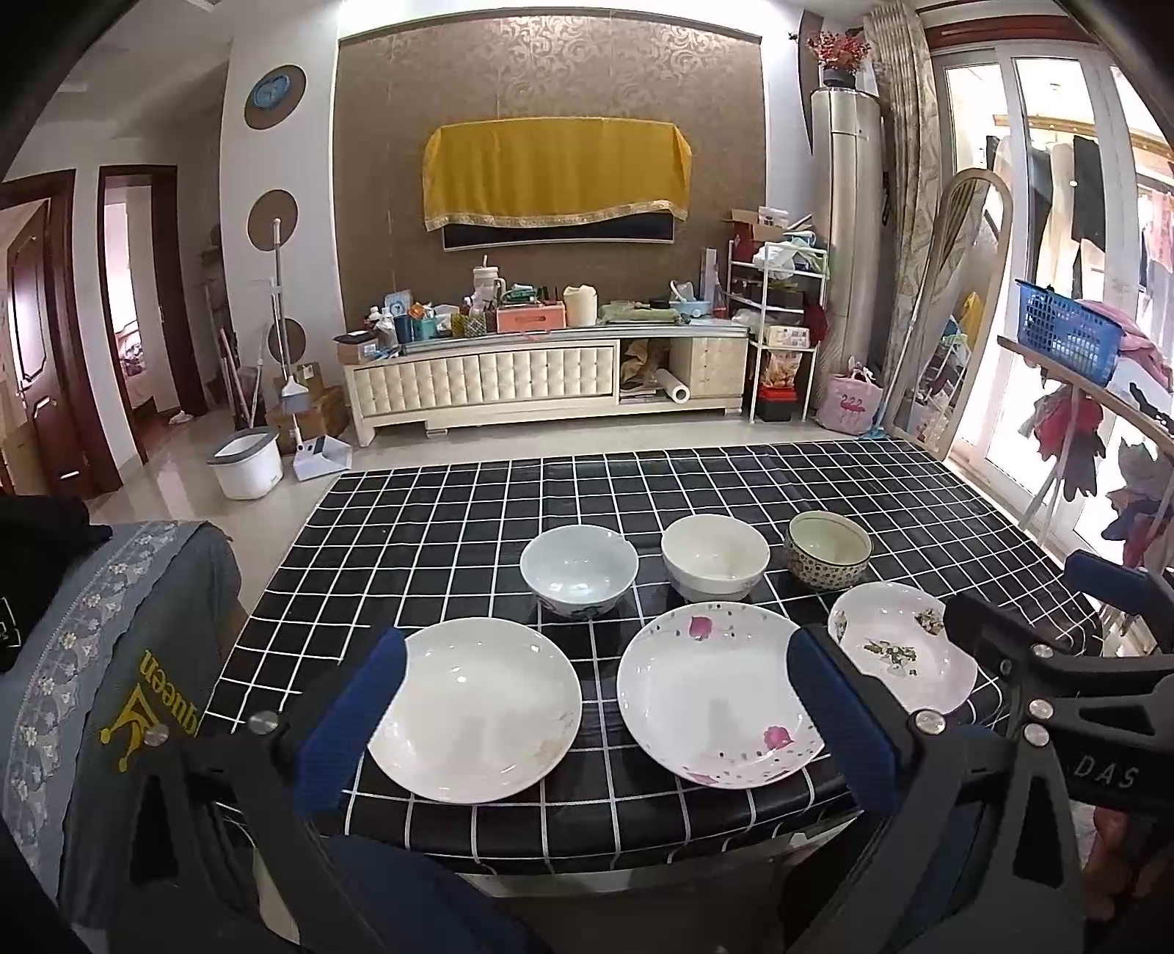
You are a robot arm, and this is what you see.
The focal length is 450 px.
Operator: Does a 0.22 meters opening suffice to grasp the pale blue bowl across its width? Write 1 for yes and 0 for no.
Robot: 1
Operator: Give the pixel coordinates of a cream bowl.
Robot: (715, 556)
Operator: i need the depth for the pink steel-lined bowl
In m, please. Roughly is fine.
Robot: This image doesn't seem to have a pink steel-lined bowl in it.
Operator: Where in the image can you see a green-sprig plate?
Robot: (899, 646)
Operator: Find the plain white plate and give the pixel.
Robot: (478, 705)
